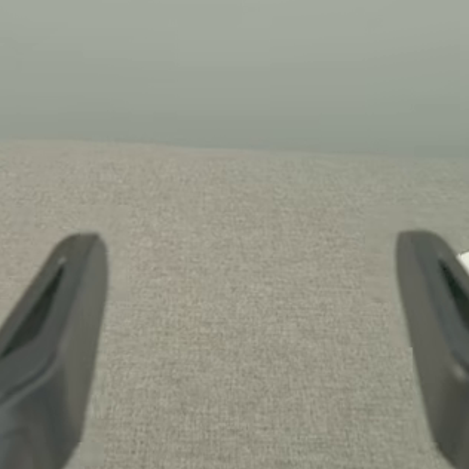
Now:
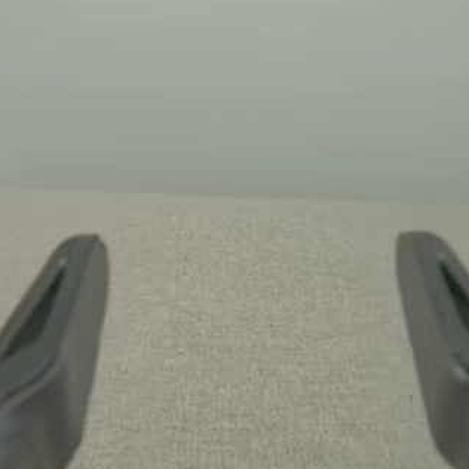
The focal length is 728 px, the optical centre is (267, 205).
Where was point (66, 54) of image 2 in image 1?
[48, 13]
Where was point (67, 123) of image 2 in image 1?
[49, 81]
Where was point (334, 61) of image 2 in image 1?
[305, 25]
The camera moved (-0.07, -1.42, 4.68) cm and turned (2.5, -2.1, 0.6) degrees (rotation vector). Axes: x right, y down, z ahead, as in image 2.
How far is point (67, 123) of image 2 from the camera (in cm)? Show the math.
Same point in image 1: (49, 81)
Lens distortion: small
Corrected for the turn = (49, 81) rotated by (-2.5, 2.1, -0.6) degrees = (78, 117)
Shift in x = 78 − 67 = 11 px
Pixels from centre = 78 − 267 = -189 px
Depth = (focal length × move right − pixels from centre × move ahead) ÷ shift = (728 × (-0.07) − (-189) × 4.68) ÷ 11 = (-50.96 − (-884.52)) ÷ 11 = 833.56 ÷ 11 = 75.8 cm
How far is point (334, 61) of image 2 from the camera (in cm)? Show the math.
Same point in image 1: (305, 25)
Lens distortion: small
Corrected for the turn = (305, 25) rotated by (-2.5, 2.1, -0.6) degrees = (330, 57)
Shift in x = 330 − 334 = -4 px, too small to triangulate
Depth ≈ 72.2 cm
